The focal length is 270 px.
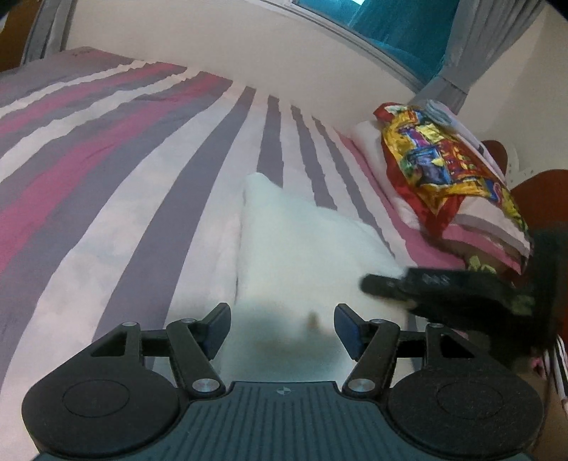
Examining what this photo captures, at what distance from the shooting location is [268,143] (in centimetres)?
54.3

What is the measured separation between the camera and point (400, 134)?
699mm

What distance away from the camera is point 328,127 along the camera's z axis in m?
1.021

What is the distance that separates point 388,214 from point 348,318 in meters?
0.513

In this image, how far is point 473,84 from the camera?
33.13 inches

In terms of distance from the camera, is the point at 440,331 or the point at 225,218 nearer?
the point at 440,331

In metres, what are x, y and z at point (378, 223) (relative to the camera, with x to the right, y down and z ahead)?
(0.188, -0.043, 0.502)

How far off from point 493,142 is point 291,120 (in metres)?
1.011

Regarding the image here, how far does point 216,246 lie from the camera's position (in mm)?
252

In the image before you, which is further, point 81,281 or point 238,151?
point 238,151

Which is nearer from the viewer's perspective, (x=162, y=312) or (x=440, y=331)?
(x=440, y=331)

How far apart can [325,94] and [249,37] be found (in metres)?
0.406

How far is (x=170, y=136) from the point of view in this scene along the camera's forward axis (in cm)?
38.1

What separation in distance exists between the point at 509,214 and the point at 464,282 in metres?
0.574

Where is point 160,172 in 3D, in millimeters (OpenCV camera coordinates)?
(-154, -90, 294)

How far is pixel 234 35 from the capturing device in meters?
0.802

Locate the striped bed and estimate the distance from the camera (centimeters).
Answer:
[106, 184], 23.8 centimeters

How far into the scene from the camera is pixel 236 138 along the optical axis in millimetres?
490
